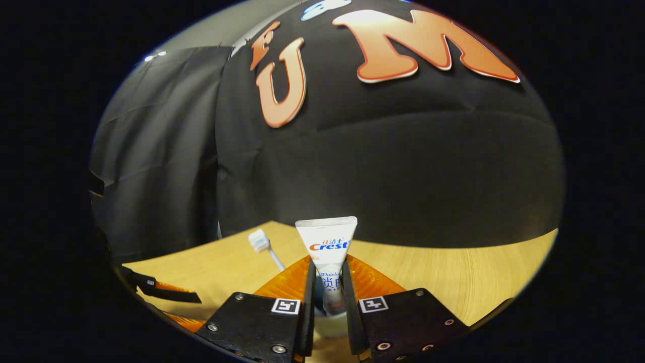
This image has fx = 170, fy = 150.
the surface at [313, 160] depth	385mm
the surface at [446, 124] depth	182mm
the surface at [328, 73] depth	279mm
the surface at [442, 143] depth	199mm
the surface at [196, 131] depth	536mm
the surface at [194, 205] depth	543mm
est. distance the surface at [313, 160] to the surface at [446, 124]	301mm
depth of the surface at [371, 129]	272mm
